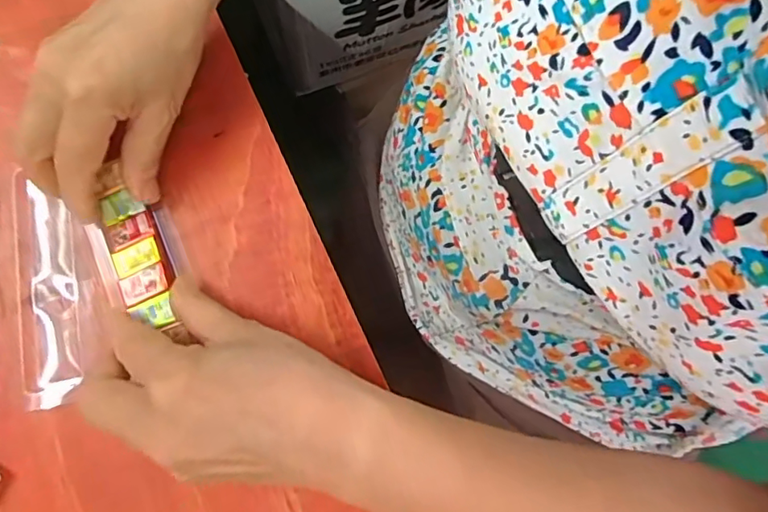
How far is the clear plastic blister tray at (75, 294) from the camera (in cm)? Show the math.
Edge pixels: (29, 179), (37, 411)
True size ≈ 12.9 cm
Apparent size = √((37 - 29)² + (411 - 179)²) = 232 px
Focal length ≈ 530 px
Distance from the camera = focal length · true size / apparent size = 530 · 12.9 / 232 = 29.5 cm
